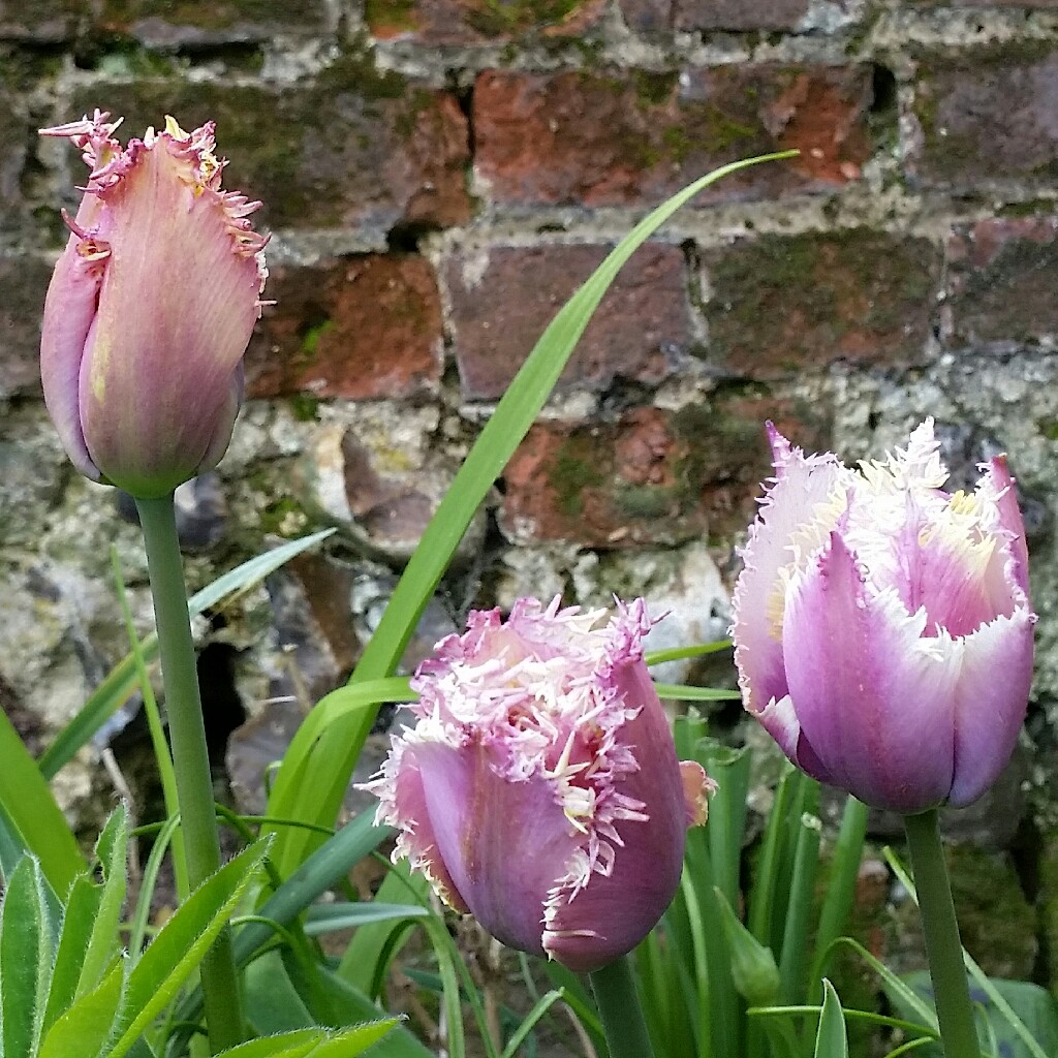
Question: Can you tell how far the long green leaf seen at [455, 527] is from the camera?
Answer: 410 mm

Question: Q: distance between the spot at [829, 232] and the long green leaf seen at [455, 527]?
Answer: 250 mm

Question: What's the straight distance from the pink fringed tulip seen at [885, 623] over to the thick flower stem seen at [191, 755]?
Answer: 138 mm

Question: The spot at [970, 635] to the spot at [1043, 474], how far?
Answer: 340 mm

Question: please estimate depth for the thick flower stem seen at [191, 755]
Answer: 334 mm

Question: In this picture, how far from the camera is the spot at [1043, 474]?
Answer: 614 mm

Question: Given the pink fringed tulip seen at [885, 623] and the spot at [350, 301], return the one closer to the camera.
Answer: the pink fringed tulip seen at [885, 623]

